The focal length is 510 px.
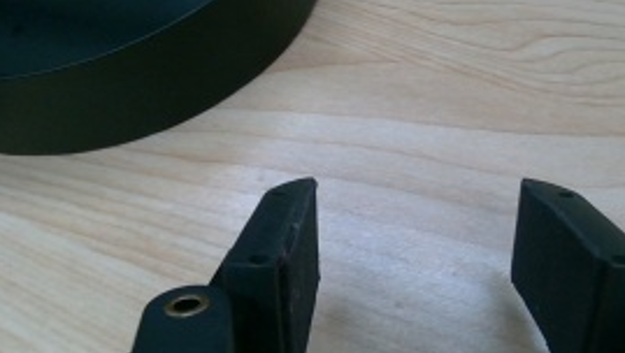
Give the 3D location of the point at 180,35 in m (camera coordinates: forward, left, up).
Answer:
(0.132, 0.032, 0.035)

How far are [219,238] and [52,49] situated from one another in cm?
9.7

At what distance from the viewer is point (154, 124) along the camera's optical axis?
0.493 ft

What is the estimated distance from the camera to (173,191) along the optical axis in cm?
14.1

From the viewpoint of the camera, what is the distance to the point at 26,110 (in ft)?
0.45

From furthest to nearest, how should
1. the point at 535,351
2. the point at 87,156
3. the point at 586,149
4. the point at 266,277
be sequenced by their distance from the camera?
the point at 87,156, the point at 586,149, the point at 535,351, the point at 266,277

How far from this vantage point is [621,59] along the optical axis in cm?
14.1

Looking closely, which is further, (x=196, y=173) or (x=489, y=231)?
(x=196, y=173)

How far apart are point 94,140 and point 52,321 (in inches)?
2.00

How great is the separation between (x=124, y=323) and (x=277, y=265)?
0.07 m

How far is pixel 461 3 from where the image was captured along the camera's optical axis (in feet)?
0.54

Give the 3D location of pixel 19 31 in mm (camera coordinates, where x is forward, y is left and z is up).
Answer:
(188, 99, 49)

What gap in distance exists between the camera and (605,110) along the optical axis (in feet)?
0.43

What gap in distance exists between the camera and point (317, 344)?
111 millimetres

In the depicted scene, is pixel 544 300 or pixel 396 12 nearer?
pixel 544 300

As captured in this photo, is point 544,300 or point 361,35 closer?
point 544,300

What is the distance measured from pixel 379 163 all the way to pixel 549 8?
0.08 meters

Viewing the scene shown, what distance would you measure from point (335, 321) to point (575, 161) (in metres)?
0.07

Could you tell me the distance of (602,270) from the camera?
6.4 centimetres

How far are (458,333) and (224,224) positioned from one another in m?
0.06

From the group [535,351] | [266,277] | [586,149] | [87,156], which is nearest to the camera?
[266,277]

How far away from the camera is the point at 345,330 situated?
11.1 cm

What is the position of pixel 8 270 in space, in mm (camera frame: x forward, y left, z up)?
(136, 76, -24)
